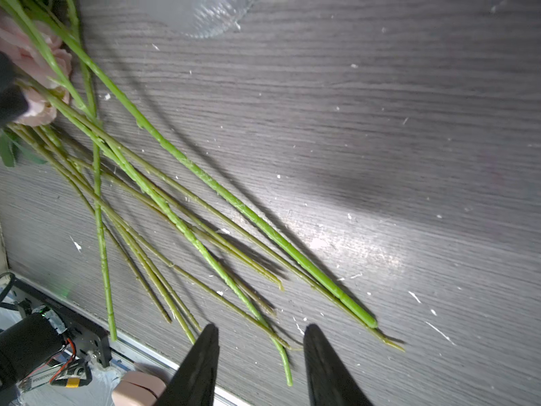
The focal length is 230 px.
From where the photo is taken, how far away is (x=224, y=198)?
16.9 cm

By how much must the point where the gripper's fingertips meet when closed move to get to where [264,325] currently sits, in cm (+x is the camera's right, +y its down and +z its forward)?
(-0.1, 4.5, 9.6)

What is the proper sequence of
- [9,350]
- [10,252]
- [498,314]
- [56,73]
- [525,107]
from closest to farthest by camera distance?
[525,107] → [498,314] → [56,73] → [9,350] → [10,252]

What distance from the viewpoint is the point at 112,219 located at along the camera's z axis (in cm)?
21.0

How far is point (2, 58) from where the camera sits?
0.117 metres

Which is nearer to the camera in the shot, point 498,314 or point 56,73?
point 498,314

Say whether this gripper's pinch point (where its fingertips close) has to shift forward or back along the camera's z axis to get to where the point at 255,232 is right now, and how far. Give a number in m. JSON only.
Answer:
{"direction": "forward", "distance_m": 0.075}

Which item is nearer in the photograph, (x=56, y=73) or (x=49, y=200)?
(x=56, y=73)

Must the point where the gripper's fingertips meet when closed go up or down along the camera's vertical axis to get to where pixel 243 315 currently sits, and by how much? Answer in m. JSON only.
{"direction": "down", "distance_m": 0.036}

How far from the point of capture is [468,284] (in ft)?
0.427

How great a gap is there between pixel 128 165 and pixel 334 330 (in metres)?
0.199

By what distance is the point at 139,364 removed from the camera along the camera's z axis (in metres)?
0.287

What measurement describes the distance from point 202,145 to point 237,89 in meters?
0.045

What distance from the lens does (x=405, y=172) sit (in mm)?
124

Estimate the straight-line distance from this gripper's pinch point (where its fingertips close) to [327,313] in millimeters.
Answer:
91

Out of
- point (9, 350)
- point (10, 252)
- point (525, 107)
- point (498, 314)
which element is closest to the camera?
point (525, 107)

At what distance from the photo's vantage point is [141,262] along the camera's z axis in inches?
8.60

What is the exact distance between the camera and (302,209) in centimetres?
15.0

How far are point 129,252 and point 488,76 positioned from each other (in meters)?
0.287

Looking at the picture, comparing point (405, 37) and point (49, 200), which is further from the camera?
point (49, 200)

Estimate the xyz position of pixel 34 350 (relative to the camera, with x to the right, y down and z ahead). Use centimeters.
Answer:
(-30.6, 18.0, 28.1)

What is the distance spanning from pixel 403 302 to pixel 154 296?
0.748 feet

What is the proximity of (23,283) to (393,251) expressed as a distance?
50.6 cm

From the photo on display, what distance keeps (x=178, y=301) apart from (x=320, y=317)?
0.134m

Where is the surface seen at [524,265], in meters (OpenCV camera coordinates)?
(0.128, 0.030, 0.119)

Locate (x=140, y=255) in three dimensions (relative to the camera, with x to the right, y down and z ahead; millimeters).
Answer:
(-127, 48, 216)

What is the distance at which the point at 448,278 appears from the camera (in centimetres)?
13.3
